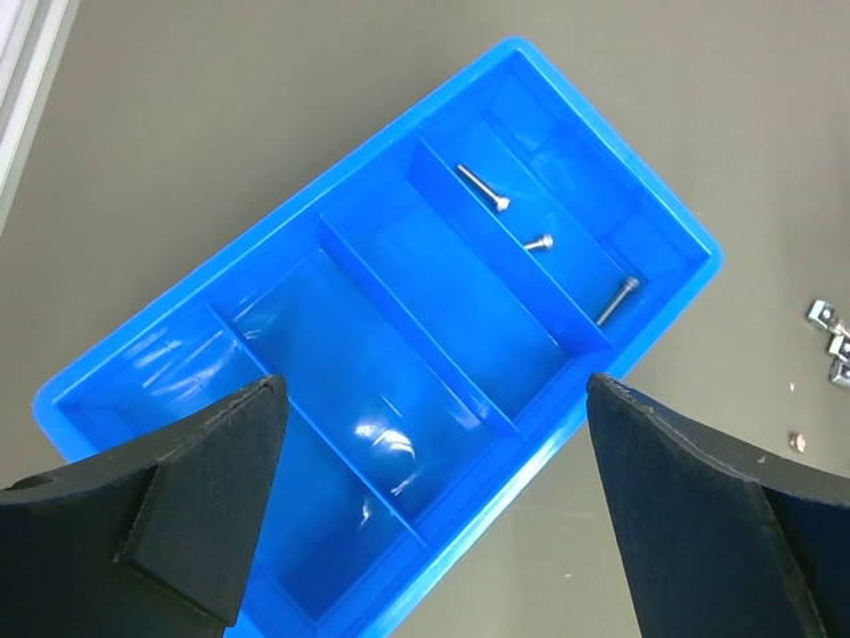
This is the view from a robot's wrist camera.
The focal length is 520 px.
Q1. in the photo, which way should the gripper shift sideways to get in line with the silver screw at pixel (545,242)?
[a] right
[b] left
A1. a

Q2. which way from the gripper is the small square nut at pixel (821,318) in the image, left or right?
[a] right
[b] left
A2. a

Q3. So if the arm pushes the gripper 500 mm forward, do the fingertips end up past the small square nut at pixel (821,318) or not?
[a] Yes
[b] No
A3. a

